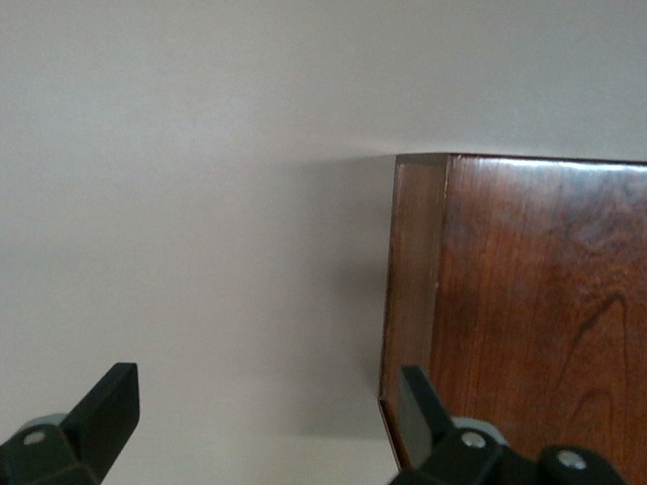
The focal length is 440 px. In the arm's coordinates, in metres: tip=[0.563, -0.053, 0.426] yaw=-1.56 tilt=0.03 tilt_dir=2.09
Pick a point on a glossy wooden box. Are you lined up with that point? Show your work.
Glossy wooden box: pixel (522, 297)
Going straight down, the gripper lands at: (295, 235)
Offset right in the image ≈ 0.202 m
Offset up in the image ≈ -0.030 m
Image right, in the arm's axes = (cos(yaw), sin(yaw)) = (cos(-1.56), sin(-1.56)) = (0.011, -1.000)
Image up, in the arm's axes = (-sin(yaw), cos(yaw)) = (1.000, 0.011)
Move = offset right · image right + offset up · image up = 0.202 · (0.011, -1.000) + (-0.030) · (1.000, 0.011) = (-0.028, -0.202) m
Goal = tip + move = (0.563, -0.053) + (-0.028, -0.202) = (0.535, -0.255) m
Distance to move = √((-0.028)² + (-0.202)²) = 0.204 m
Lined up (within 0.02 m)? 0.204 ≥ 0.02, so no
